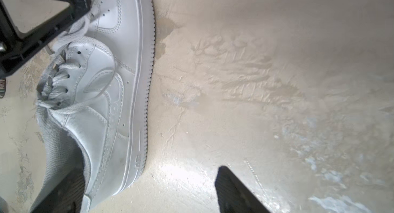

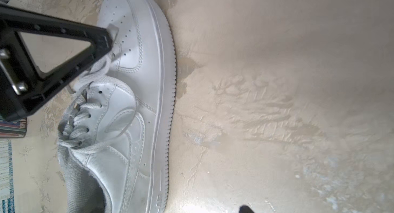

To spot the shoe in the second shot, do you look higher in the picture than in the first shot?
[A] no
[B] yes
[A] no
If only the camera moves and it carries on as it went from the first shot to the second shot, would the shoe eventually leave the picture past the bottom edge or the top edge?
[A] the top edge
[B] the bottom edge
[B] the bottom edge
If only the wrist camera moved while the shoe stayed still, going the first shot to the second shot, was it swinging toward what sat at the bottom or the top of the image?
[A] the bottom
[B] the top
[B] the top
